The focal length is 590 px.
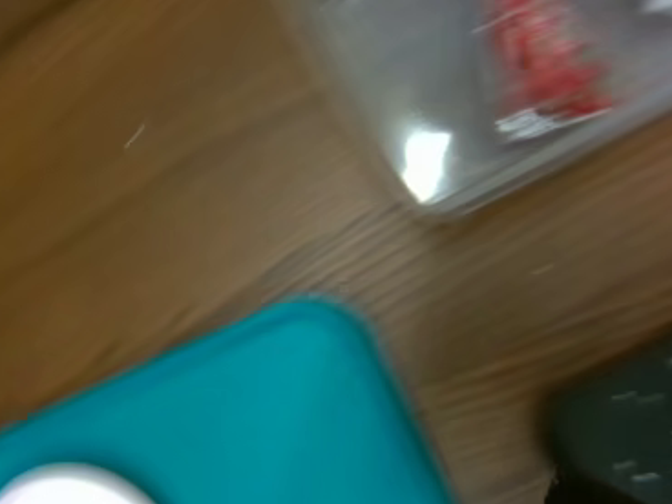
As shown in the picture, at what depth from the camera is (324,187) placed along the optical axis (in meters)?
0.415

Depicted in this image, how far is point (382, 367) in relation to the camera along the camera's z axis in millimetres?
403

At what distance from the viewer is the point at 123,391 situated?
0.419m

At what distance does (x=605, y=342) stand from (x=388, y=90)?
211 millimetres

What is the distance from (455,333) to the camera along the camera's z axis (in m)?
0.400

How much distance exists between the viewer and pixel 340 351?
0.404 meters

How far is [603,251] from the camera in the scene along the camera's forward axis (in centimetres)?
39.2

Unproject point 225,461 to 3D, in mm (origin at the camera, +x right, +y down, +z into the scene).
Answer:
(-79, 150, 411)

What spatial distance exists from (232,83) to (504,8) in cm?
18.3

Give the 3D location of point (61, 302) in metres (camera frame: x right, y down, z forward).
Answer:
(-0.214, 0.039, 0.436)

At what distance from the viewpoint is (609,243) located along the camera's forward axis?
0.392m

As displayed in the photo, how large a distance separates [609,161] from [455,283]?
0.389 ft

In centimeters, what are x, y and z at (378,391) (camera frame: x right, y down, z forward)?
(2.7, 9.3, 39.8)

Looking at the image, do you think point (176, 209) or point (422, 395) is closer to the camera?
point (422, 395)

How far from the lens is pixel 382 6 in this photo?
1.342 feet

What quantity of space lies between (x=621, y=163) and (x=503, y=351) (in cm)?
13.7

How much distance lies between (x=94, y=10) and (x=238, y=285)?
24.2 centimetres

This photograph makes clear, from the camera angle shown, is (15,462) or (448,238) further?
(15,462)

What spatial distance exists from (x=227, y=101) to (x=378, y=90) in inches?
4.24

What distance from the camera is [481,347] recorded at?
39.8 centimetres
